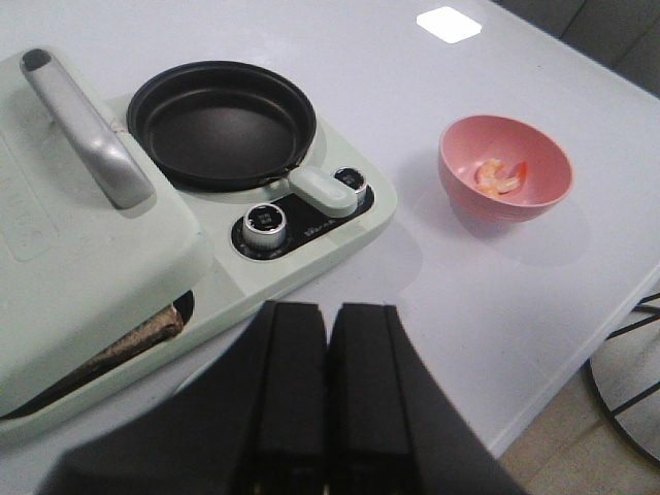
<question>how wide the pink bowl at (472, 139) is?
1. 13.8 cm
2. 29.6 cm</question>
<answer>1.</answer>
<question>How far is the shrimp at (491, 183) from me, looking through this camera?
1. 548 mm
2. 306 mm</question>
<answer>1.</answer>
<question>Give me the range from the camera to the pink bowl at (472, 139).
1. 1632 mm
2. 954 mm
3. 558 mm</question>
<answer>3.</answer>
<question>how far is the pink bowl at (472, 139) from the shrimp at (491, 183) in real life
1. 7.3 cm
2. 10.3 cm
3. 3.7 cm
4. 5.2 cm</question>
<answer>4.</answer>
